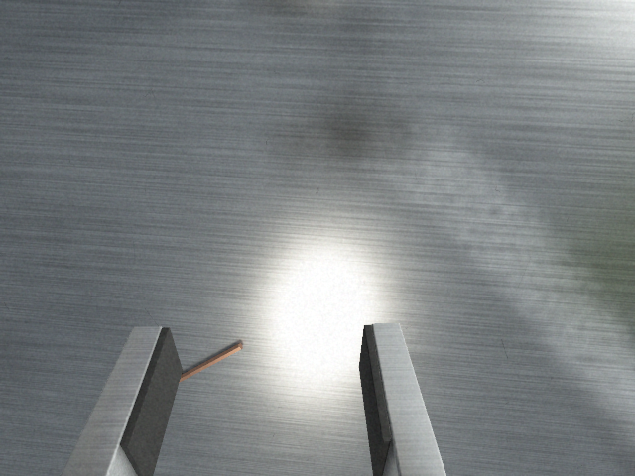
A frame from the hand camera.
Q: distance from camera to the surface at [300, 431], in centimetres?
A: 28.5 centimetres
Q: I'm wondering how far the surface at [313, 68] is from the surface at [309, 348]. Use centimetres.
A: 16.0 centimetres
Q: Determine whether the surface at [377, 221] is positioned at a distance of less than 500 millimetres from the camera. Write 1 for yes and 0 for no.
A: 1
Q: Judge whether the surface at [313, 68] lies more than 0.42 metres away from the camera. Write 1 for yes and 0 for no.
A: 0
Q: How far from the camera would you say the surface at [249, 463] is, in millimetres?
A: 307 millimetres
